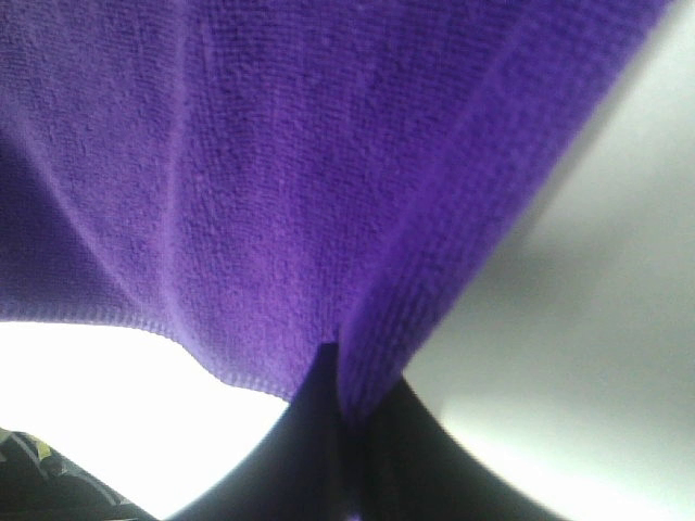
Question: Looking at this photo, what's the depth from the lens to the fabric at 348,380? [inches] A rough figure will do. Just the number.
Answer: 4

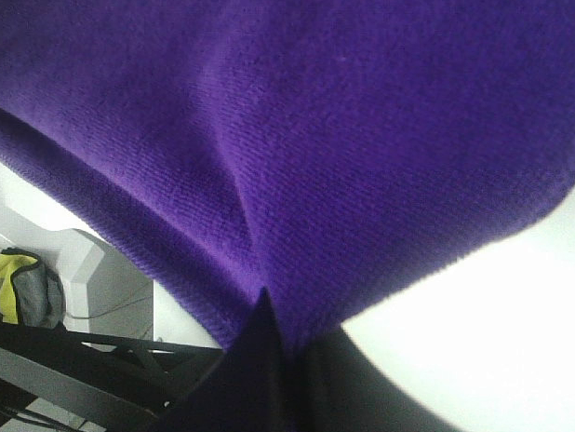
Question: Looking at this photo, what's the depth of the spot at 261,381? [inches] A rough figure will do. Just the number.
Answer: 3

